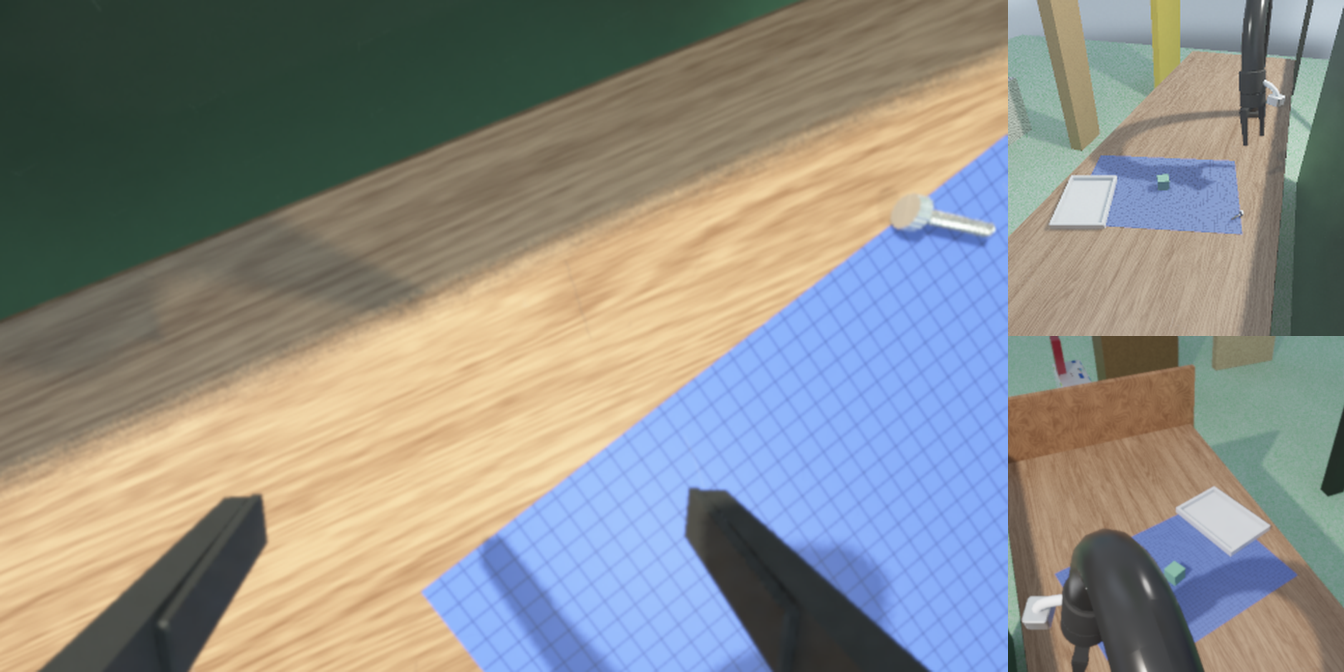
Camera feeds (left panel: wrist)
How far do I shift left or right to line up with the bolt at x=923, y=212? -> Best guess: 17.7 cm to the right.
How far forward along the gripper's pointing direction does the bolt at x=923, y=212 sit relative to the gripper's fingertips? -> Roughly 12.4 cm.
